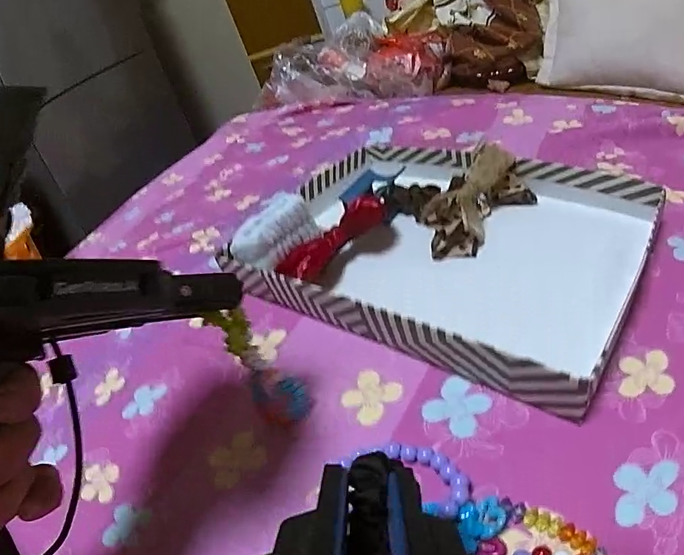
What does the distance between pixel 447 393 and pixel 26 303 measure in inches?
8.58

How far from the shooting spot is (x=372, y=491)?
0.341 feet

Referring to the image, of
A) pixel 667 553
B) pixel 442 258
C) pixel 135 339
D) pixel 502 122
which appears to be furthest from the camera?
pixel 502 122

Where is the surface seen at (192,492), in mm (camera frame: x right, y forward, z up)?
(-95, 245, -129)

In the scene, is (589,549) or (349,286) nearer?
(589,549)

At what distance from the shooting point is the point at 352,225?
381 mm

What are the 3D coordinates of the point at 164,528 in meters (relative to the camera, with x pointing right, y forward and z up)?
(-0.112, 0.227, -0.148)

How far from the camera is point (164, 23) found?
1595 millimetres

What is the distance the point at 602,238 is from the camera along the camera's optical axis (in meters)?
0.318

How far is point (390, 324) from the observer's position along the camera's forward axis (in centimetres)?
27.0

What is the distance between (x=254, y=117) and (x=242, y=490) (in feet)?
2.907

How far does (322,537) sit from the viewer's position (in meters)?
0.075

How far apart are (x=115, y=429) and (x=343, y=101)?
0.800 m

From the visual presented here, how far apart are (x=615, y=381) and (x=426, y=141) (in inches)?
17.69

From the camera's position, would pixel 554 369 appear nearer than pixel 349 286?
Yes

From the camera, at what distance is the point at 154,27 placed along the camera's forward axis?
162.6cm

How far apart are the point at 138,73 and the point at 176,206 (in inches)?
37.85

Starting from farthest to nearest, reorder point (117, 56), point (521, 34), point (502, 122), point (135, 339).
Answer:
point (117, 56) > point (521, 34) > point (502, 122) > point (135, 339)

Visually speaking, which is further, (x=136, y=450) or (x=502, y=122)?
(x=502, y=122)

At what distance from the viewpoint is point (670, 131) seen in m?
0.429

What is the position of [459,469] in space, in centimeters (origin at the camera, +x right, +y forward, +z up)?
(6.0, 20.6, -9.6)

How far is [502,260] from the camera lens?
331 millimetres

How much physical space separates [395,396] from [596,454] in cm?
12.2
